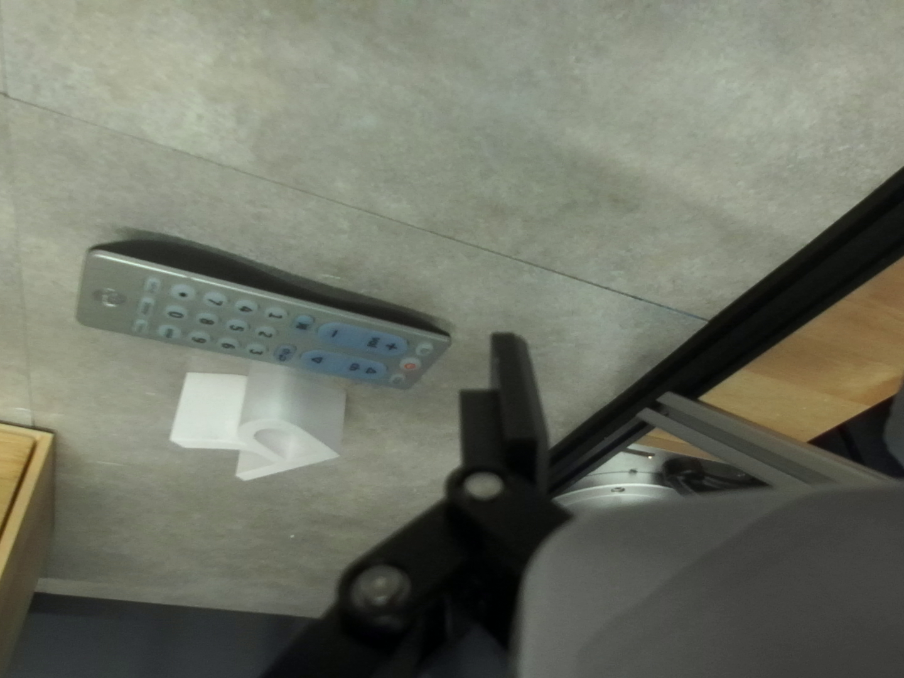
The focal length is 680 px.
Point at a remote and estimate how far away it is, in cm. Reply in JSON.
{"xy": [172, 292], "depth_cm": 26.5}
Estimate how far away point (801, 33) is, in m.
0.211
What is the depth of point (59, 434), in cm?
40.9
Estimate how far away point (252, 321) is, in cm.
28.3
